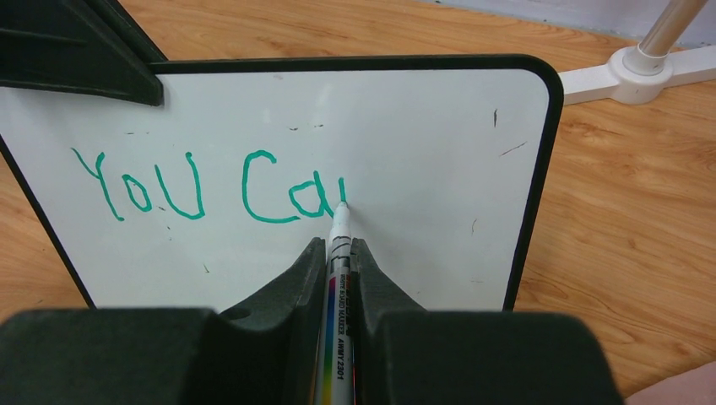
If I'm looking through this camera, how far away is the surface at (450, 126), in centimetres? 16.4 cm.
Depth to the surface at (517, 162), please. [centimetres] 16.7 cm.
Of the surface at (693, 242) and the surface at (467, 213), which lies nearer to the camera? The surface at (467, 213).
Find which of the surface at (523, 298) and the surface at (169, 139) lies farther from the camera. The surface at (523, 298).
Based on this photo, what's the distance between the surface at (523, 298) and the surface at (239, 38), in centimetres? 46.2 cm.
